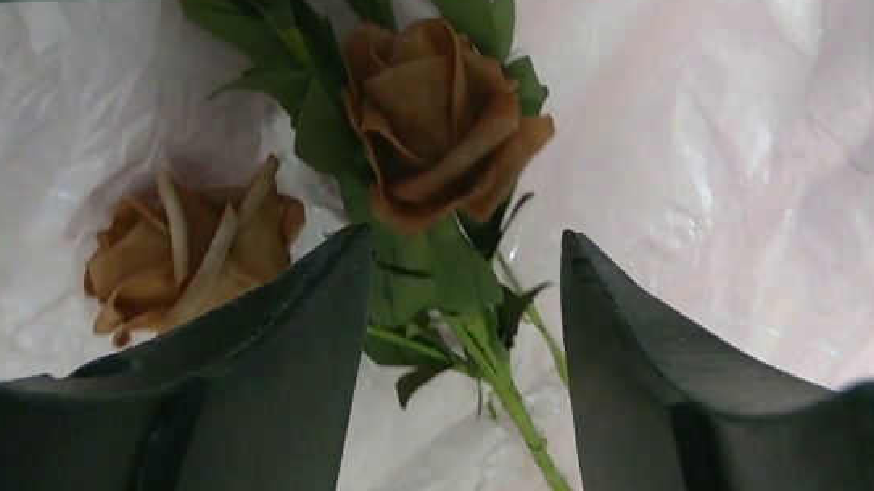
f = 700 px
the crinkled pink paper at <768, 68> distance to camera: 27.3 centimetres
L/R of the crinkled pink paper at <768, 68> w.r.t. gripper: Right
the rust rose at <432, 100> distance (gripper tips): 3.1 centimetres
